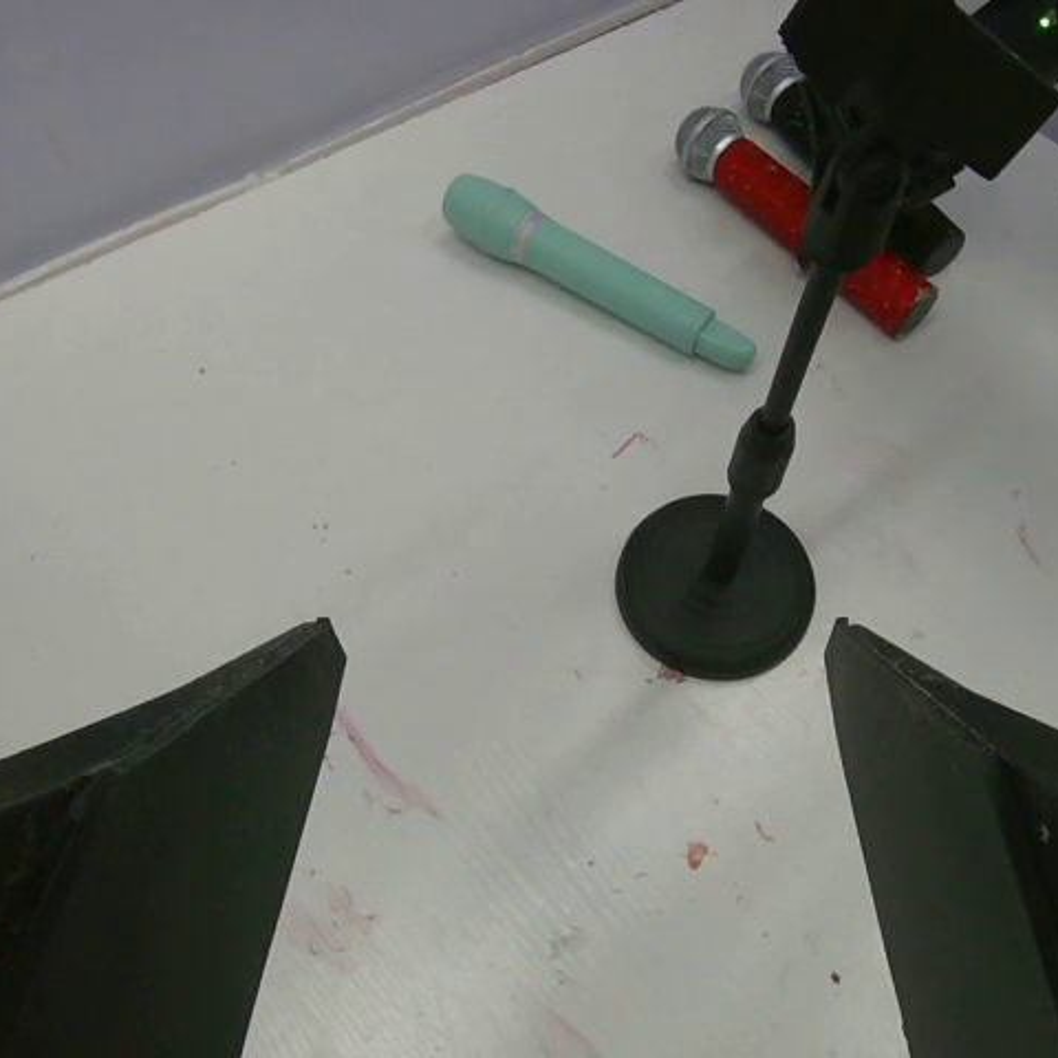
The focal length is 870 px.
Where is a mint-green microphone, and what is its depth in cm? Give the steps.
Position in the image: (488, 214)
Endpoints: (445, 194), (755, 352)
Size in the image = sqrt((755 - 445)**2 + (352 - 194)**2) = 348 px
Physical size ~ 23.4 cm
Distance = focal length * physical size / size in the image = 870 * 23.4 / 348 = 58.5 cm
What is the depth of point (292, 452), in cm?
51.0
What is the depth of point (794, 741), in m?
0.442
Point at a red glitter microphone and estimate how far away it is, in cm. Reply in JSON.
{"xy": [889, 292], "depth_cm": 56.6}
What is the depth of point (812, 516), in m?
0.511
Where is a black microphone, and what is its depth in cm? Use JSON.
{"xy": [924, 236], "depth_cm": 59.3}
